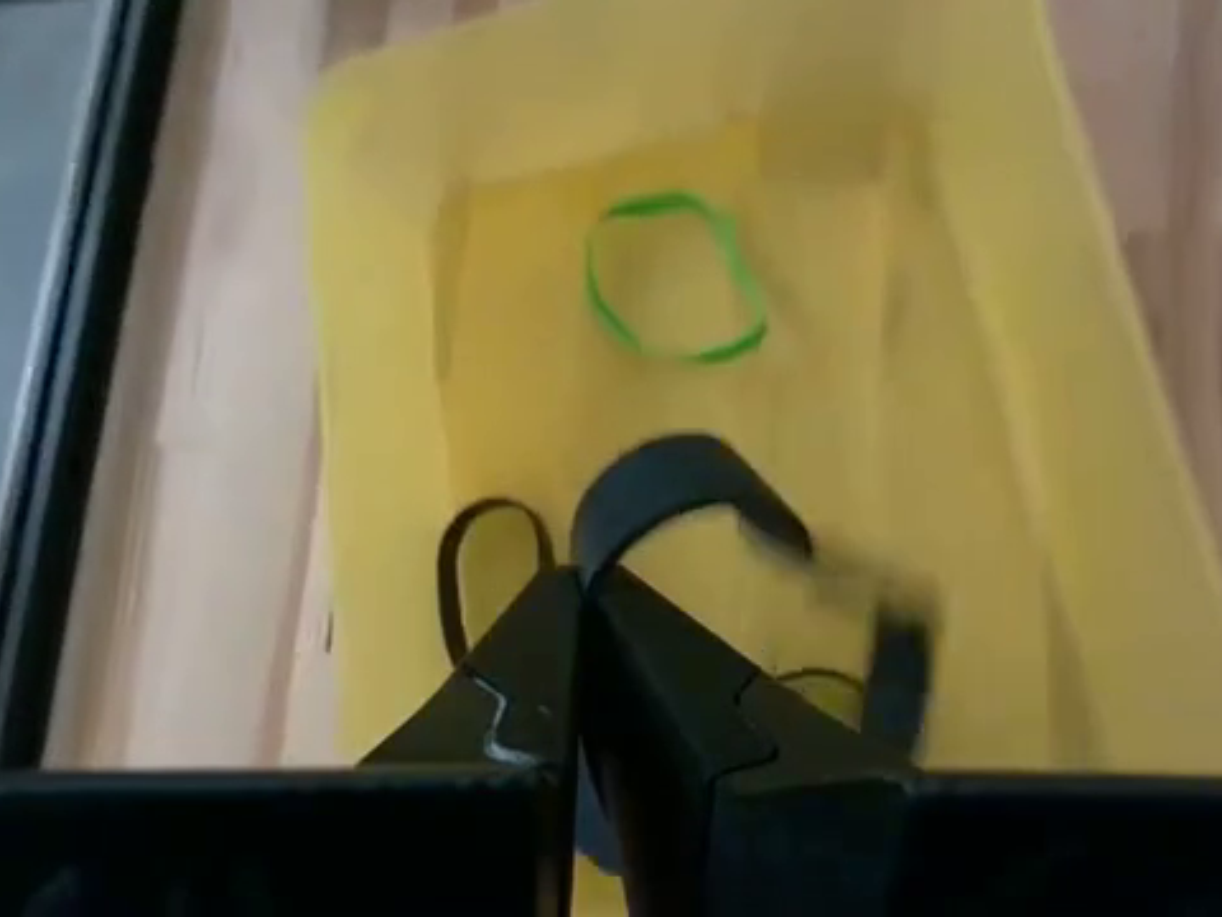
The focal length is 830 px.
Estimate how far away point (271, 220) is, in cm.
31.3
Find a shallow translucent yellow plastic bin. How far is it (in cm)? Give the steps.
Position in the image: (943, 411)
Opposite edges: (324, 385), (1154, 385)
Size in pixels = 1154 - 324 = 830 px
Actual size ≈ 22.9 cm
Depth = focal length · actual size / size in pixels = 830 · 22.9 / 830 = 22.9 cm
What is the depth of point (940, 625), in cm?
22.6
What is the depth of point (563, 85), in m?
0.254
